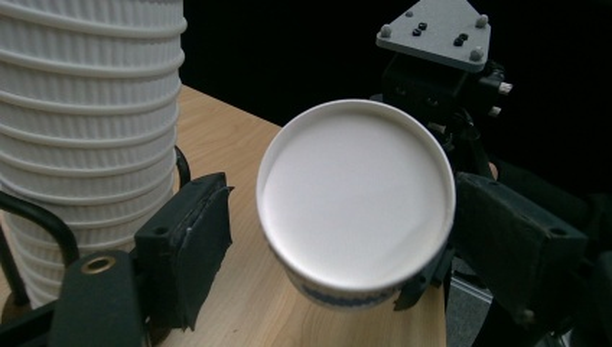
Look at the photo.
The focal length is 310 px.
**Question:** how far away is the cup at x=357, y=201 from the camera in this shot
[inches] Just the number.
**Answer:** 3.1

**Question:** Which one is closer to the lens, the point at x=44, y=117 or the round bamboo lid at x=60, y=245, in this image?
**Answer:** not in the image

